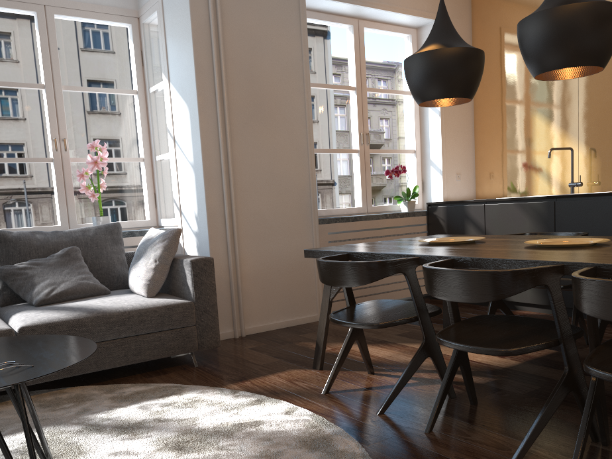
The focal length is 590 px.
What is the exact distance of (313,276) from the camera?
463cm

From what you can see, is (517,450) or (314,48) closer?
(517,450)

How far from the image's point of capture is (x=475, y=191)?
5712 millimetres

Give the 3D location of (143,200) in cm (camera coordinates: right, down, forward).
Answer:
(-1439, -254, 5260)

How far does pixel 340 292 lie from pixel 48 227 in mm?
2302

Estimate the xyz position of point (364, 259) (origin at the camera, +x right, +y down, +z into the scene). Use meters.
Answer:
(0.29, 0.15, 2.85)

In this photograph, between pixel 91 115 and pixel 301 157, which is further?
pixel 91 115

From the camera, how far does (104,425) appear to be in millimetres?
2533

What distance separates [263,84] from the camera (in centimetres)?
439

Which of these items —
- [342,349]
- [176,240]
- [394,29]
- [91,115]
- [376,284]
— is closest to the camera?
[342,349]

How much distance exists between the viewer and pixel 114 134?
52169 millimetres

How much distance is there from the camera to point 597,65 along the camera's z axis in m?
2.42

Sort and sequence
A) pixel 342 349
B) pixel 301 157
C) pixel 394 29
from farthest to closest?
pixel 394 29 → pixel 301 157 → pixel 342 349

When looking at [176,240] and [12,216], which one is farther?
[12,216]

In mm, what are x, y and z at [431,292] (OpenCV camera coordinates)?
(464, 232, 2143)

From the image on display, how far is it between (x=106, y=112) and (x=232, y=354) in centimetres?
5227

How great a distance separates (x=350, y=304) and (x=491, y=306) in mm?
1106

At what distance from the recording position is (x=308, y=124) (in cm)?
459

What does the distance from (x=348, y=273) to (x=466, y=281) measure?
656 millimetres

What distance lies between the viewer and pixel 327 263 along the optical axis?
261 centimetres

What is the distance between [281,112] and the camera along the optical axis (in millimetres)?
4469

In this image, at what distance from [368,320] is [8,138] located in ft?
186

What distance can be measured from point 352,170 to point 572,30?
57.0 m
